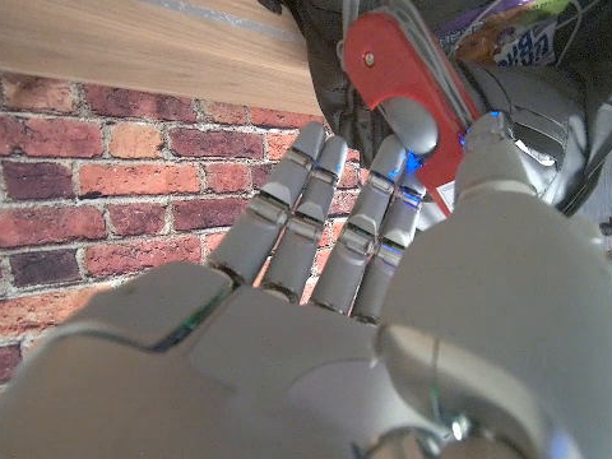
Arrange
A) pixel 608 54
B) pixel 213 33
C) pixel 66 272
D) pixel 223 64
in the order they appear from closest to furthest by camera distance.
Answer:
pixel 608 54, pixel 213 33, pixel 223 64, pixel 66 272

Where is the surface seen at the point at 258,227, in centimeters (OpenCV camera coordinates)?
(-1.6, 0.0, 10.6)

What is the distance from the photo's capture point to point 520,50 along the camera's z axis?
32.6 centimetres

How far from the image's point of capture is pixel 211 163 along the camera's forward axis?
0.656 m

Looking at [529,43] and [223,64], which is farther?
[223,64]

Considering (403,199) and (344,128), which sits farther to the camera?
(344,128)

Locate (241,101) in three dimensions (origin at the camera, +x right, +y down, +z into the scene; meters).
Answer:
(-0.133, -0.257, 0.654)

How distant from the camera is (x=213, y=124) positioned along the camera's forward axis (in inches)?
25.92

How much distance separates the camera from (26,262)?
22.03 inches

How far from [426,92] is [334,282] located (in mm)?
82

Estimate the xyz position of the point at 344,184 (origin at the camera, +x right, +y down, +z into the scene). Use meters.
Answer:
(0.110, -0.113, 0.765)

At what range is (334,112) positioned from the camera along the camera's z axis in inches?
15.73

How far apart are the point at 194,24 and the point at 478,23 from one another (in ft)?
1.181

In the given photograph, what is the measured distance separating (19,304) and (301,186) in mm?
659

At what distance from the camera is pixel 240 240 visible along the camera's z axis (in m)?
0.101

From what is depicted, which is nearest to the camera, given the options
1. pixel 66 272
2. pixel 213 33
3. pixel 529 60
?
pixel 529 60

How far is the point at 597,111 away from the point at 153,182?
0.699 metres

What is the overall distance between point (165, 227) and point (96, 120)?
8.13 inches

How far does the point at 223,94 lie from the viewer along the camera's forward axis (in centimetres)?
62.1

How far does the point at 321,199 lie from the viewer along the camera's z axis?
0.411 feet

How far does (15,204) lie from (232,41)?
0.445 metres

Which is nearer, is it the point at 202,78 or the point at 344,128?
the point at 344,128

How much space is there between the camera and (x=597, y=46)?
0.292 metres
